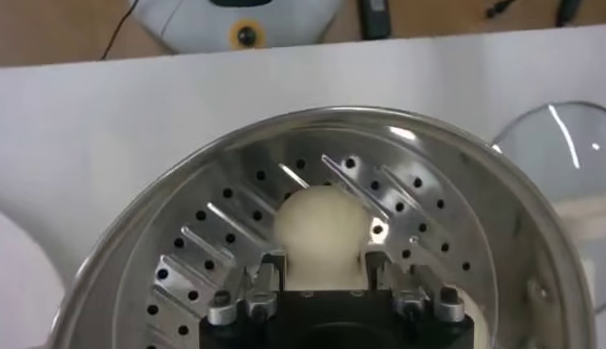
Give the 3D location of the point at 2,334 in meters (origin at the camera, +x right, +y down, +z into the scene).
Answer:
(-0.298, 0.159, 0.342)

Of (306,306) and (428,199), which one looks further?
(428,199)

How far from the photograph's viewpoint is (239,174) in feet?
0.755

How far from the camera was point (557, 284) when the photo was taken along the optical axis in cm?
20.4

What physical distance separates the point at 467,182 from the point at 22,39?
1203mm

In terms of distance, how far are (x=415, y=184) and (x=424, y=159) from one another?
20mm

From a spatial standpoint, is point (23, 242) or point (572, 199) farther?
point (572, 199)

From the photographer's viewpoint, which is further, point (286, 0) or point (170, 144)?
point (286, 0)

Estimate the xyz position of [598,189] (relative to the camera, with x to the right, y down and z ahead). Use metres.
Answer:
(0.393, 0.020, 0.450)

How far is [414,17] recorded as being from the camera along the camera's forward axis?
111.0 centimetres

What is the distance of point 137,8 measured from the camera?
838 millimetres

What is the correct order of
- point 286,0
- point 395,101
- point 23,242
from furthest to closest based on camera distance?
point 286,0
point 395,101
point 23,242

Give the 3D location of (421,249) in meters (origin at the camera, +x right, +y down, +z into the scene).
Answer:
(0.089, 0.057, 0.256)

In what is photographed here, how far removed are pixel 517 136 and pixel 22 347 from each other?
0.596 metres

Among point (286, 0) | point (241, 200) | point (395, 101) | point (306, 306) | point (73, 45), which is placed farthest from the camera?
point (73, 45)

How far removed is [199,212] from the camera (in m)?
0.228

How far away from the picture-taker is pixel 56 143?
34.6 cm

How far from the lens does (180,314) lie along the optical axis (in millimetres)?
231

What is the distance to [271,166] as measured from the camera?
23.4 centimetres

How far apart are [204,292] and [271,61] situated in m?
0.249

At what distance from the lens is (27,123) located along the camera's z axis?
0.341m

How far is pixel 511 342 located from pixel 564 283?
8.2 centimetres

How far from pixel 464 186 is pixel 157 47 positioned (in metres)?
0.966
